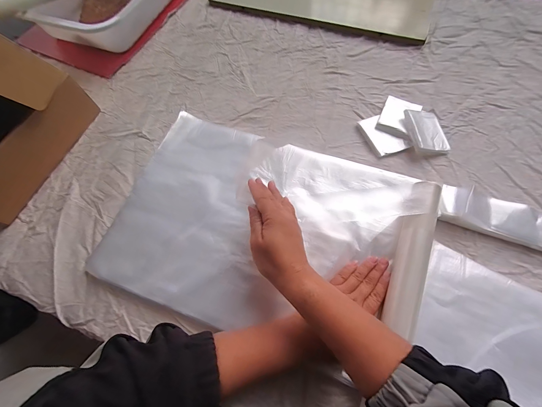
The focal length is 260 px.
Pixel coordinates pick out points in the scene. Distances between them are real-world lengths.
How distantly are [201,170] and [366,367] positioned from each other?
0.35 meters

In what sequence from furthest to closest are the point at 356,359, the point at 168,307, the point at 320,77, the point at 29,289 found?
the point at 320,77
the point at 29,289
the point at 168,307
the point at 356,359

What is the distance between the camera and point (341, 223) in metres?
0.39

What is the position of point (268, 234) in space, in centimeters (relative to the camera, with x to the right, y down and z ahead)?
(-0.3, 3.5, 30.5)

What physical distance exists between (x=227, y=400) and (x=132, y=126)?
1.554ft

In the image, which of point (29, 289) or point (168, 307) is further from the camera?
point (29, 289)

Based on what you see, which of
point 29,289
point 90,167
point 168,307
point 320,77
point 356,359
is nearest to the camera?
point 356,359

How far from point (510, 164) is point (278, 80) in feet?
1.43

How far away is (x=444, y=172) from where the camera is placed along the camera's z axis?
431 mm

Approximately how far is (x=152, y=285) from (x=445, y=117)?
564 millimetres

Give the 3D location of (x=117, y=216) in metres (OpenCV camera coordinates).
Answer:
(-0.246, 0.021, 0.424)

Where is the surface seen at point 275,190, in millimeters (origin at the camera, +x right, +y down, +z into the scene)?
(6, -19, 378)

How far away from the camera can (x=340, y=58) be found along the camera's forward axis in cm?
55.3

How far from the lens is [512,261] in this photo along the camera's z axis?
374 millimetres

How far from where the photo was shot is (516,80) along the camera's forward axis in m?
0.51

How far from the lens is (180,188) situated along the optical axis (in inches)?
16.62

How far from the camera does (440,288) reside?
34.9cm

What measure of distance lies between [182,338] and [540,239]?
1.587 ft

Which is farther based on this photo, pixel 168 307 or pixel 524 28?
pixel 524 28

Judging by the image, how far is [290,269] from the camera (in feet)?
0.94

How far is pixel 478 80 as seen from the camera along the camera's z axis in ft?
1.69

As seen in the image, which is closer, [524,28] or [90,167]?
[90,167]

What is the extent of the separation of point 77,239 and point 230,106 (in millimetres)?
349
